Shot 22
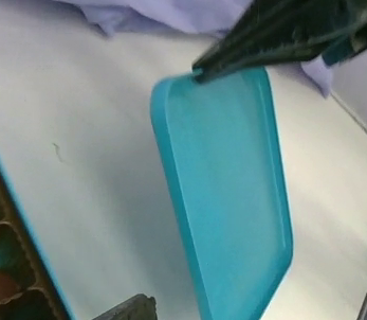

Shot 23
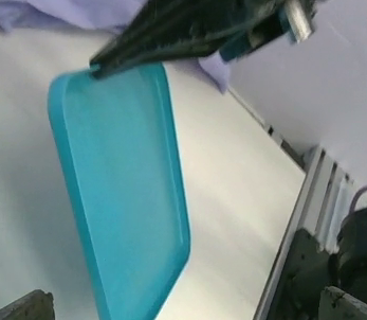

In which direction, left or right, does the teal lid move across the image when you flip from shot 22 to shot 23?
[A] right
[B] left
[B]

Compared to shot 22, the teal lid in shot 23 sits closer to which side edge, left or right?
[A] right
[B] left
[B]

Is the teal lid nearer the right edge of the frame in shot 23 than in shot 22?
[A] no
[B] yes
[A]

